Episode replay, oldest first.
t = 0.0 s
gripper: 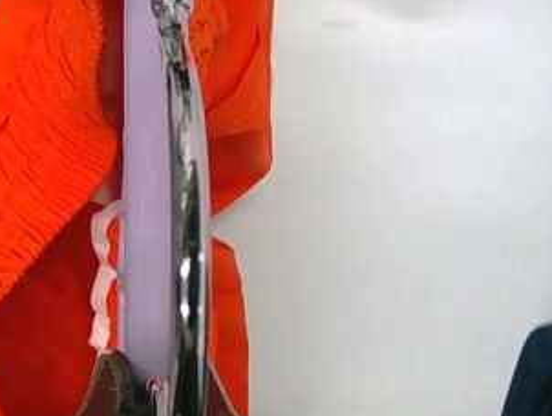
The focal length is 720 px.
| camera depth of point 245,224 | 434 millimeters |
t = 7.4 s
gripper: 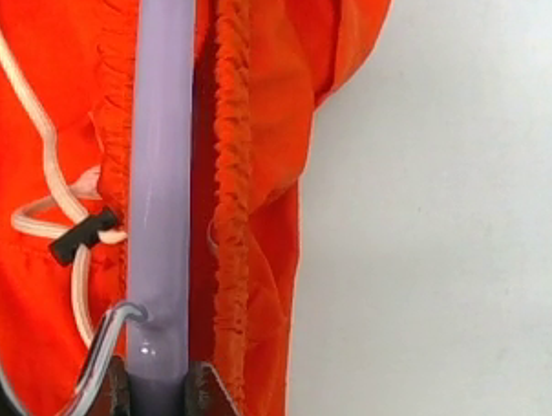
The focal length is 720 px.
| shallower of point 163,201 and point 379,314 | point 163,201 |
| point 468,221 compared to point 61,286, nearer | point 61,286 |
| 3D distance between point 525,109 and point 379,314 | 141 millimeters |
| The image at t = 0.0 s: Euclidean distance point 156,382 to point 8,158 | 155 millimeters |
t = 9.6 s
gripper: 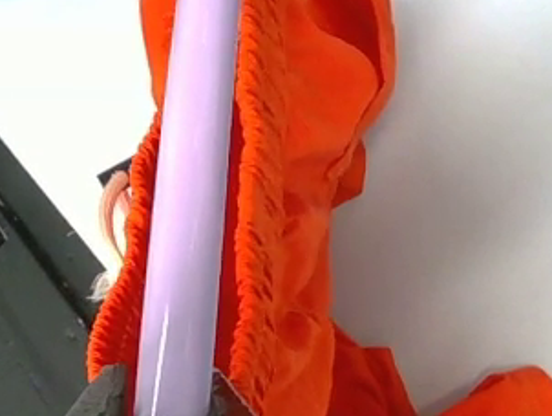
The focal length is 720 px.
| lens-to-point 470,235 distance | 481 millimeters |
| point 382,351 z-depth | 460 millimeters |
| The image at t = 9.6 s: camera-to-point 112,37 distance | 611 millimeters |
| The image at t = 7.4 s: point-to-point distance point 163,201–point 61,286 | 177 millimeters |
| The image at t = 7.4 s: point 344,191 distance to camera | 384 millimeters |
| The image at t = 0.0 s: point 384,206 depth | 485 millimeters |
